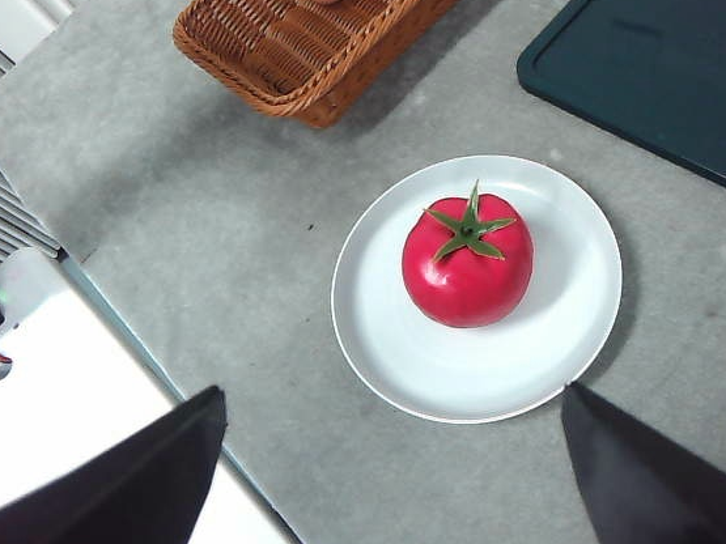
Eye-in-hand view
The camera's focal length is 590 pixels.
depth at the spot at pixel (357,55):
43.1 centimeters.
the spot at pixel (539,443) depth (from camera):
33.3 centimeters.
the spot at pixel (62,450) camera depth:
45.3 centimeters.
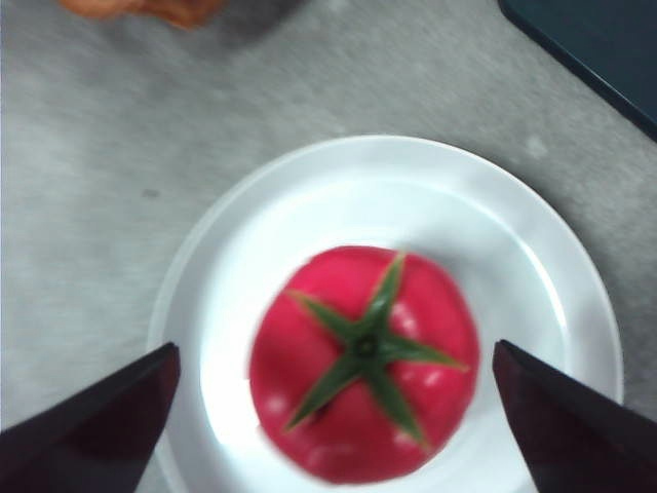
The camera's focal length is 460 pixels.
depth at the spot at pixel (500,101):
20.7 centimeters.
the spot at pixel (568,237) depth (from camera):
17.4 centimeters.
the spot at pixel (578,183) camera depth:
19.2 centimeters.
